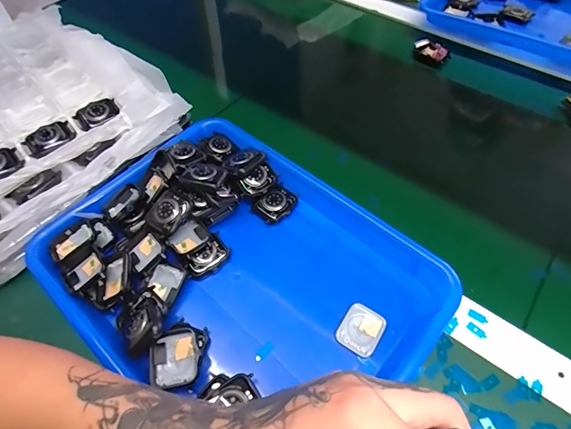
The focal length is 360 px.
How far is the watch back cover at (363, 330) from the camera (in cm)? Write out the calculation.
Opposite edges: (372, 310), (349, 350)
Physical span ≈ 4.0 cm
Span in pixels = √((372 - 349)² + (350 - 310)²) = 46 px
Depth = focal length · physical span / span in pixels = 360 · 4.0 / 46 = 31.3 cm
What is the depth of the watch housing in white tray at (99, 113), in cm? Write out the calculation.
Opposite edges: (78, 124), (114, 102)
Physical span ≈ 4.8 cm
Span in pixels = √((114 - 78)² + (124 - 102)²) = 42 px
Depth = focal length · physical span / span in pixels = 360 · 4.8 / 42 = 41.1 cm
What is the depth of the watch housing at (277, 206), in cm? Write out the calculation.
Opposite edges: (258, 215), (293, 193)
Physical span ≈ 4.4 cm
Span in pixels = √((293 - 258)² + (215 - 193)²) = 41 px
Depth = focal length · physical span / span in pixels = 360 · 4.4 / 41 = 38.6 cm
